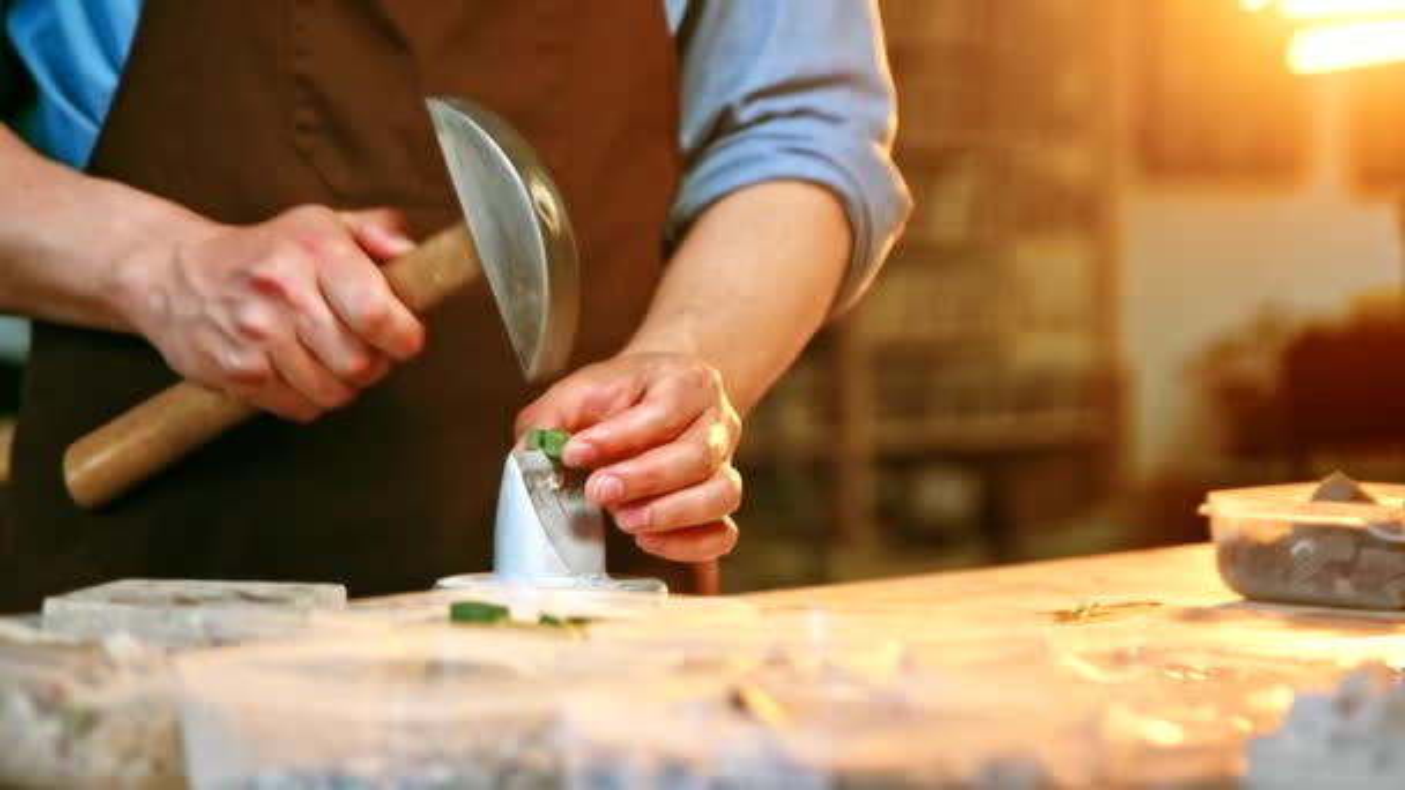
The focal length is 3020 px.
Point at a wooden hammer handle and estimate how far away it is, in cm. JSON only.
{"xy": [220, 410], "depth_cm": 147.8}
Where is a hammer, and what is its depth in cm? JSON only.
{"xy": [419, 278], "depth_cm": 141.9}
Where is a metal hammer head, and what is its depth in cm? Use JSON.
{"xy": [514, 232], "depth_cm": 136.2}
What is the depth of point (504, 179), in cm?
134.8
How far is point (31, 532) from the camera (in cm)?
158.7
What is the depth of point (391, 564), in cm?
157.9
